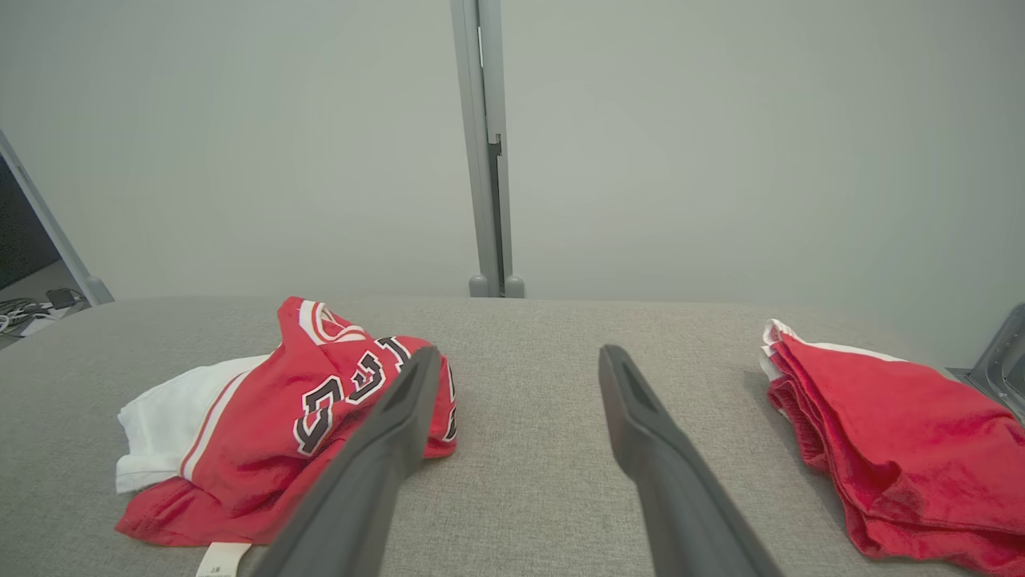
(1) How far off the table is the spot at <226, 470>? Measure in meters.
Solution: 0.04 m.
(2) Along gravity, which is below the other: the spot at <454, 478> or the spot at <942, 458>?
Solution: The spot at <454, 478>.
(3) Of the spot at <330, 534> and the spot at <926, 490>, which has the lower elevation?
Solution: The spot at <926, 490>.
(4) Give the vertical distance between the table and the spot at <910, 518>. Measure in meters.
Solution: 0.02 m.
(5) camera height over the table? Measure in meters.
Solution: 0.22 m.
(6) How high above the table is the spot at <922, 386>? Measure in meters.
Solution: 0.03 m.
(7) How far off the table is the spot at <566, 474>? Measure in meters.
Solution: 0.00 m.
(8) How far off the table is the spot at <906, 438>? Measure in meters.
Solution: 0.03 m.
